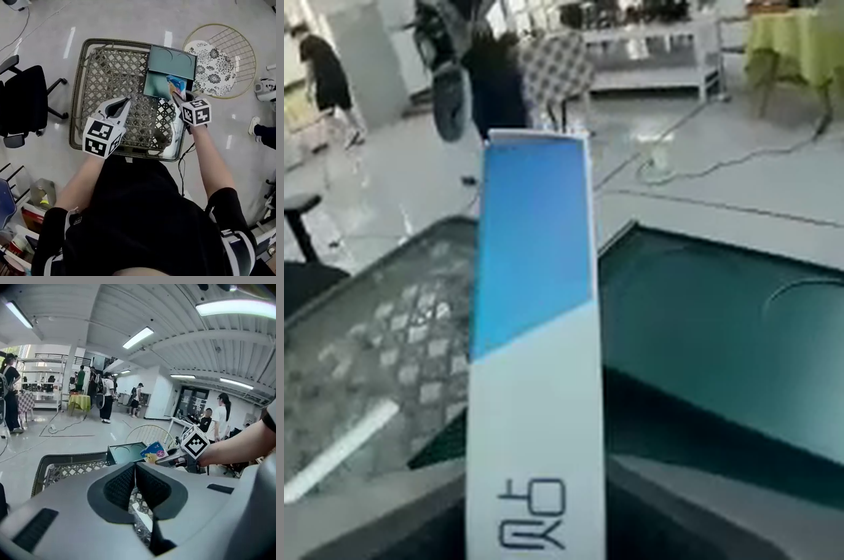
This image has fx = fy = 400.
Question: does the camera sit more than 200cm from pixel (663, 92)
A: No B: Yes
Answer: B

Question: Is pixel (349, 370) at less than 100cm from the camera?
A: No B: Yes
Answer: B

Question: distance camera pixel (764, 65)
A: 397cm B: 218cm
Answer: B

